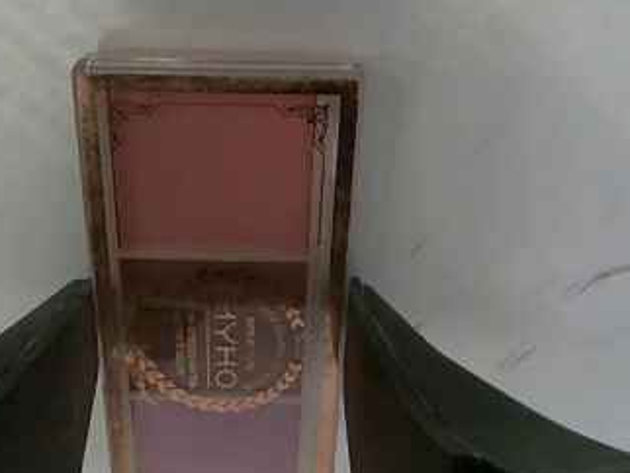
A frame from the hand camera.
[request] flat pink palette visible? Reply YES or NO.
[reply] YES
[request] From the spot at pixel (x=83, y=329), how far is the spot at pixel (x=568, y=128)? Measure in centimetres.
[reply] Roughly 9.0 cm.
